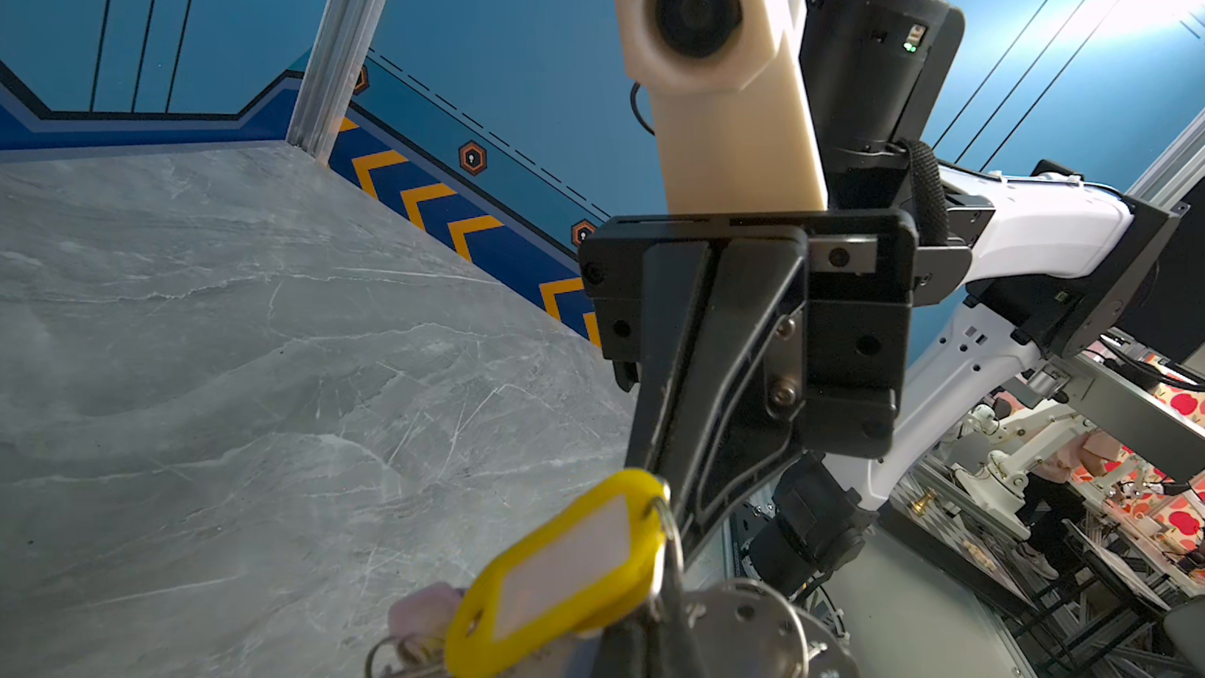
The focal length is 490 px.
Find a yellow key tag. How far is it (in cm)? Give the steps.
Position in the image: (579, 571)
Edge pixels: (447, 669), (658, 515)
Size in the image = √((658 − 447)² + (669 − 515)²) = 261 px
Real size ≈ 4.4 cm
Distance from the camera = focal length × real size ÷ size in the image = 490 × 4.4 ÷ 261 = 8.3 cm
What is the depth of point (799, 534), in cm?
49.1
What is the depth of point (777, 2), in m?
0.107
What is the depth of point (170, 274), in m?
0.401
